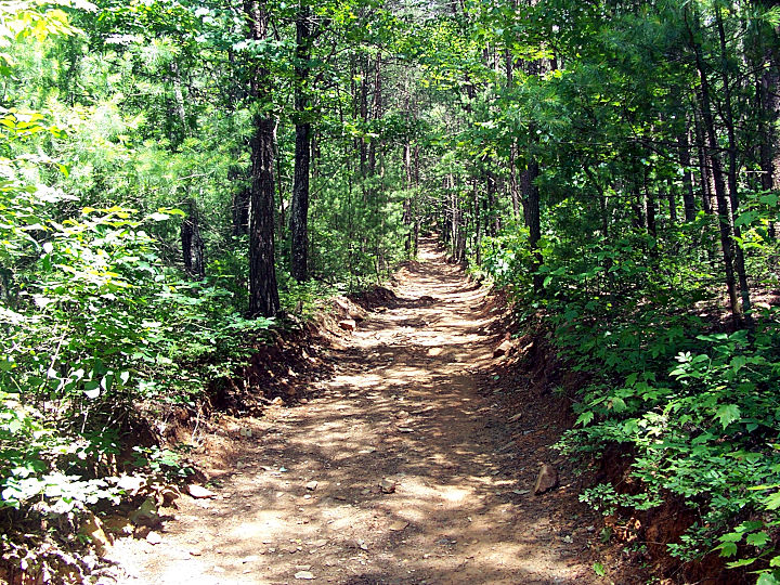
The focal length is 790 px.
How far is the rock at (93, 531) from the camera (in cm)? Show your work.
Edges: (83, 515), (107, 551)
Physical span ≈ 21.1 cm
Apparent span = √((107 − 83)² + (551 − 515)²) = 43 px
Depth = focal length × physical span / apparent span = 790 × 21.1 / 43 = 387.7 cm
